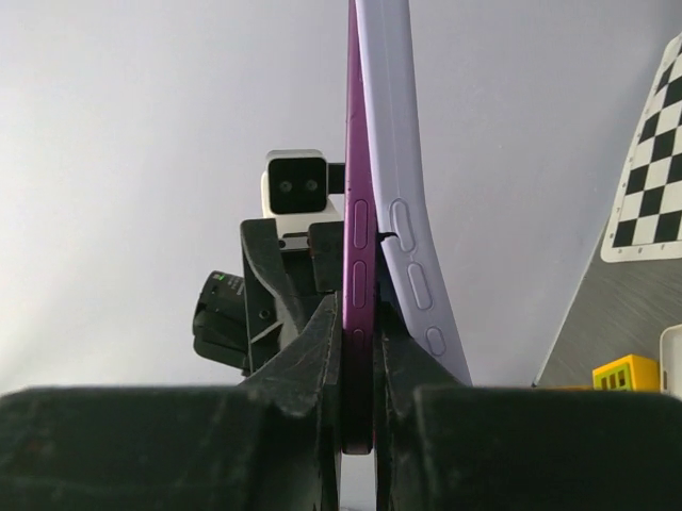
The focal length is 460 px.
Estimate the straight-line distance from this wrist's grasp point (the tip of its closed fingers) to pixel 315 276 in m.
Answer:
0.15

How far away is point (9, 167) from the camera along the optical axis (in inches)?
27.86

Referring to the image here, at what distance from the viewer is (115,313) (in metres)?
0.77

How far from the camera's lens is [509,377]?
0.79m

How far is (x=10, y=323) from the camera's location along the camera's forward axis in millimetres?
779

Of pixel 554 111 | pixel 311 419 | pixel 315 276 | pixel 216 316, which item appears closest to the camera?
pixel 311 419

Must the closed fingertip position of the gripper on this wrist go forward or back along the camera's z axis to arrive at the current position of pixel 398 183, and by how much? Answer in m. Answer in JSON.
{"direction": "back", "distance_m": 0.045}

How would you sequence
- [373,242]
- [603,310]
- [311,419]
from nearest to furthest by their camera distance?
[311,419] < [373,242] < [603,310]

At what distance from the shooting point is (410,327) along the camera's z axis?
10.5cm

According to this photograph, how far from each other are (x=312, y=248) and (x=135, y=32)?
53.0 centimetres

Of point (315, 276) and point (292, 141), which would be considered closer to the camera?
point (315, 276)

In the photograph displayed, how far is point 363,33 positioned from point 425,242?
4.9 cm

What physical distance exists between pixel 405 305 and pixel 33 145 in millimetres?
772

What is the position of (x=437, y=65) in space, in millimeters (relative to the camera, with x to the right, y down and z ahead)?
(139, -273, 653)

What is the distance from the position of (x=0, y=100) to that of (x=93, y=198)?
17.7cm

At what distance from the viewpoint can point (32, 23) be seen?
2.139 feet

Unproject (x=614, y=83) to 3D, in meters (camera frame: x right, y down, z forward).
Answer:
(0.403, -0.254, 0.651)

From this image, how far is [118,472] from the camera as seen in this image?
0.03 m

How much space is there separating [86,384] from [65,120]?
1.427 ft

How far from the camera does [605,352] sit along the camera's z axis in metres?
0.56

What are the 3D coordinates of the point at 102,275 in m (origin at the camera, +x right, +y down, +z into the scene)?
(-0.377, 0.031, 0.753)

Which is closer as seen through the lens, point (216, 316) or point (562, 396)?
point (562, 396)

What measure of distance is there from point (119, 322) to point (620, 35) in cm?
88.6

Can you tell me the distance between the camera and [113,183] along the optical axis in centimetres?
71.1

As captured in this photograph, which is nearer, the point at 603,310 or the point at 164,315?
the point at 603,310

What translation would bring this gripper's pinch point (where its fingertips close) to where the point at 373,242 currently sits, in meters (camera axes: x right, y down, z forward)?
(0.002, -0.020, -0.040)

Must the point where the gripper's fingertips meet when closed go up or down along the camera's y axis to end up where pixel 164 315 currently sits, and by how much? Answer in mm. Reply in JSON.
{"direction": "down", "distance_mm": 81}
